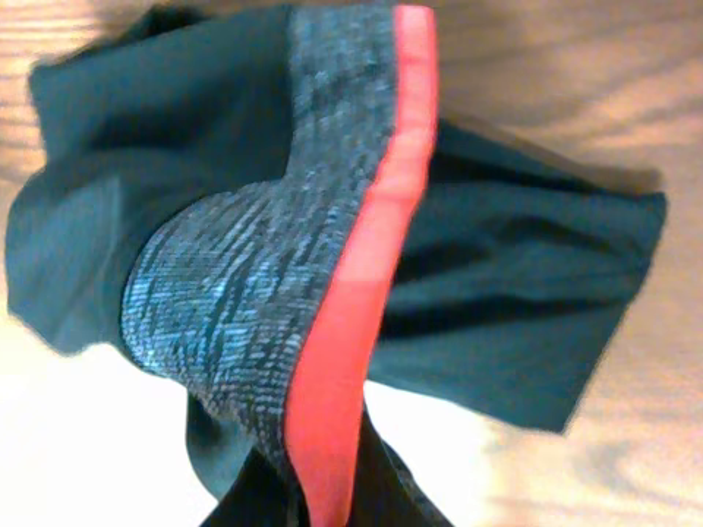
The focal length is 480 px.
<question>the spot at (113, 454) or the spot at (155, 98) nearer to camera</question>
<answer>spot at (155, 98)</answer>
<question>How much is the distance from the spot at (155, 98) to the spot at (113, 454)? Give it in cm. Leave out the unit.</question>
<answer>25.1</answer>
<question>Please report the distance between the lens and the spot at (561, 330). Give it in cm. Leave out the unit.</question>
<answer>28.2</answer>
<question>depth from camera for the spot at (441, 106)
Give it in cm. Leave out the unit.</question>
<answer>26.2</answer>
<question>How far from the camera would you say the spot at (448, 369) is? Give it in cm. Leave out the unit.</question>
<answer>28.8</answer>
<question>The spot at (552, 397) to the spot at (441, 106), how far? Give it in cm. Leave out the unit.</question>
<answer>18.5</answer>
<question>Checking: how far is the spot at (22, 88) from the spot at (448, 369)? Give it in cm. Leave out the unit.</question>
<answer>30.6</answer>
